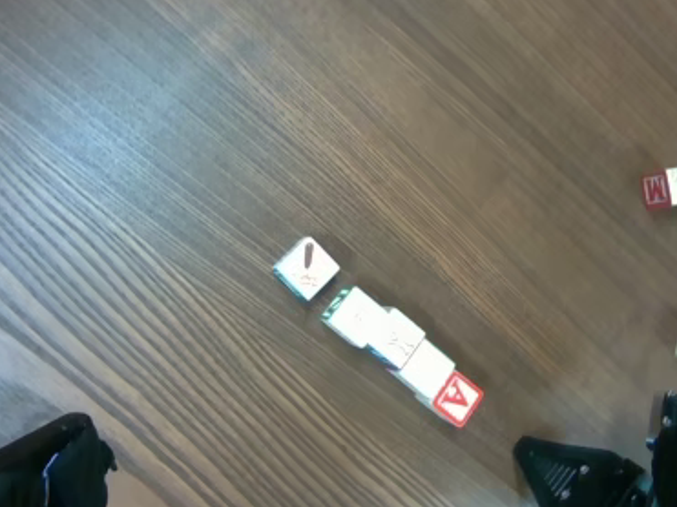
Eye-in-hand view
Looking down the gripper's axis, the fingertips are behind the whitish block seen at [307, 269] by 26 cm.
With the gripper as reference, the whitish block seen at [307, 269] sits to the left.
